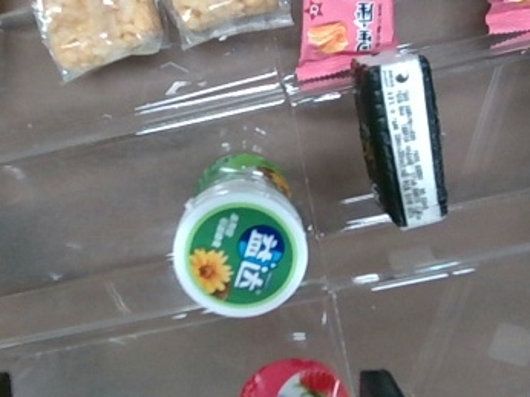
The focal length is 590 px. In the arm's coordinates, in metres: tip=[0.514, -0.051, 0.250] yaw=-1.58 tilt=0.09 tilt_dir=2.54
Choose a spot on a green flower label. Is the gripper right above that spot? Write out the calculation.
Green flower label: pixel (241, 249)
Going straight down, the gripper lands at: (216, 261)
Error right in the image ~ 0.010 m
Error up in the image ~ 0.005 m
Image right, in the arm's axes = (cos(yaw), sin(yaw)) = (cos(-1.58), sin(-1.58)) = (-0.009, -1.000)
Image up, in the arm's axes = (-sin(yaw), cos(yaw)) = (1.000, -0.009)
Move = error right * image right + error up * image up = 0.010 * (-0.009, -1.000) + 0.005 * (1.000, -0.009) = (0.005, -0.010) m
Target = tip + move = (0.514, -0.051) + (0.005, -0.010) = (0.519, -0.061) m
Length of the move = sqrt(0.005**2 + (-0.010)**2) = 0.011 m
Lined up (within 0.02 m)? 0.011 < 0.02, so yes
